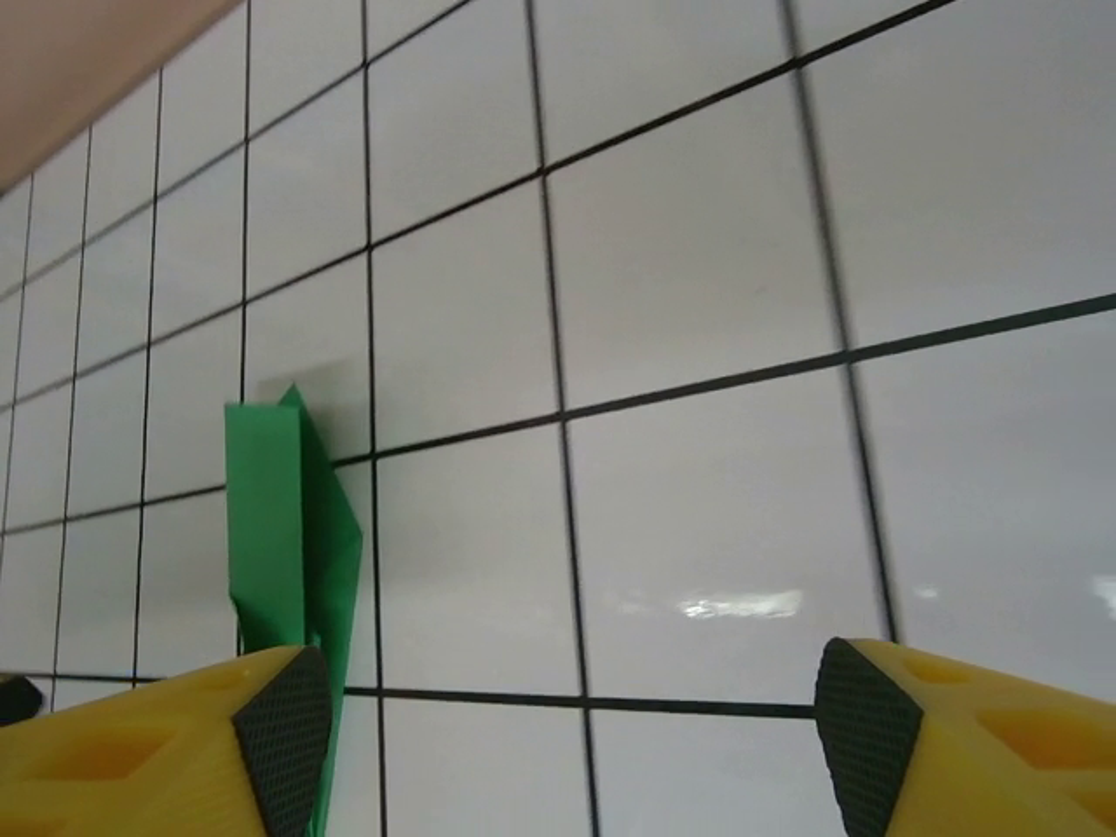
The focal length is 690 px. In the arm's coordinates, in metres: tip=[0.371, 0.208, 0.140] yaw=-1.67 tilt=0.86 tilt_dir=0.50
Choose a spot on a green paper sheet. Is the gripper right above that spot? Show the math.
Green paper sheet: pixel (292, 522)
Spot straight below the gripper: (813, 620)
Gap right in the image ≈ -0.221 m
Gap up in the image ≈ 0.038 m
Image right, in the arm's axes = (cos(yaw), sin(yaw)) = (cos(-1.67), sin(-1.67)) = (-0.099, -0.995)
Image up, in the arm's axes = (-sin(yaw), cos(yaw)) = (0.995, -0.099)
Move = gap right * image right + gap up * image up = -0.221 * (-0.099, -0.995) + 0.038 * (0.995, -0.099) = (0.060, 0.216) m
Goal = tip + move = (0.371, 0.208) + (0.060, 0.216) = (0.431, 0.424) m
Length of the move = sqrt(0.060^2 + 0.216^2) = 0.224 m
Lined up (within 0.02 m)? 0.224 >= 0.02, so no
